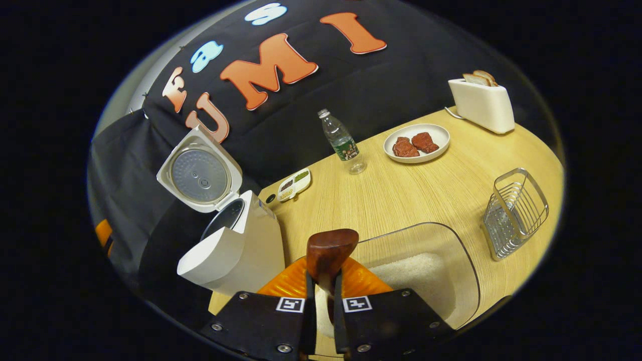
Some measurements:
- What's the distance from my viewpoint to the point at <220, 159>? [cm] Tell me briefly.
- The camera sees the point at <220, 159> at a depth of 35 cm.
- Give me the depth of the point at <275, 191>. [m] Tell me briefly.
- The point at <275, 191> appears at a camera distance of 0.72 m.
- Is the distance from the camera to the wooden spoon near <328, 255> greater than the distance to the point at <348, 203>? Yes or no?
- no
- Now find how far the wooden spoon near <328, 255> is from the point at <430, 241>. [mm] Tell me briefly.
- The point at <430, 241> and the wooden spoon near <328, 255> sit about 209 mm from each other.
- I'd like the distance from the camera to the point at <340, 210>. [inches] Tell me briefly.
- The camera sees the point at <340, 210> at a depth of 15 in.
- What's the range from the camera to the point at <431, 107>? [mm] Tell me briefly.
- The point at <431, 107> lies at roughly 491 mm from the camera.
